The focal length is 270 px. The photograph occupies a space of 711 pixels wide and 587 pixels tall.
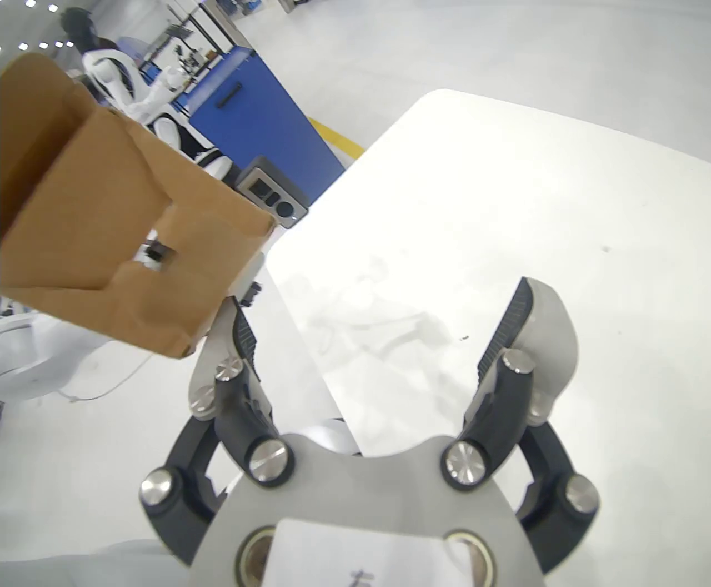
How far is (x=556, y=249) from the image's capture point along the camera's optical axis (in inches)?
14.07

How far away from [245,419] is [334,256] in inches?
19.11

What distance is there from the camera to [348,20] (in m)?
3.250

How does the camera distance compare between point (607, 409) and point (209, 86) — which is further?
point (209, 86)

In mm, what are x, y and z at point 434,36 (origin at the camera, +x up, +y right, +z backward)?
(1961, 567, -2105)

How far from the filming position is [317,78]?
288.1 cm

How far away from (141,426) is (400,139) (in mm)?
2195

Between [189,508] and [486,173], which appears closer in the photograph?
[189,508]

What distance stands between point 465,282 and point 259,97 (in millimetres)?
1247

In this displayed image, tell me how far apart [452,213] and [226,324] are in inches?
16.94

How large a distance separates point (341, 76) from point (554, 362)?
3.229 meters

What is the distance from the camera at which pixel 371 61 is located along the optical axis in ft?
7.995

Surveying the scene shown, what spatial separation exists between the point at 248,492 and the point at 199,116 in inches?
55.54

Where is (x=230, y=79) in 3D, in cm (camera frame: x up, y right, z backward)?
(81.2, -55.1, -105.1)

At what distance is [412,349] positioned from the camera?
0.387 m

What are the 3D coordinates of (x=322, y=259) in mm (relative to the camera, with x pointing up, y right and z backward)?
(37, -84, -556)

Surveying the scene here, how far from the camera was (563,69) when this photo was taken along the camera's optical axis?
1.337 metres

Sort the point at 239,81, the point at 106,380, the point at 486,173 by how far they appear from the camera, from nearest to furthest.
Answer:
the point at 486,173, the point at 239,81, the point at 106,380

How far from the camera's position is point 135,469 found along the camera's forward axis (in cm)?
142.1

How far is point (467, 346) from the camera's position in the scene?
0.354 m

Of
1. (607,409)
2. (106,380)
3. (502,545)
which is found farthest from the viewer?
(106,380)

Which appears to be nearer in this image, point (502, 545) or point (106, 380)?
point (502, 545)

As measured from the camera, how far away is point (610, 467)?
242mm
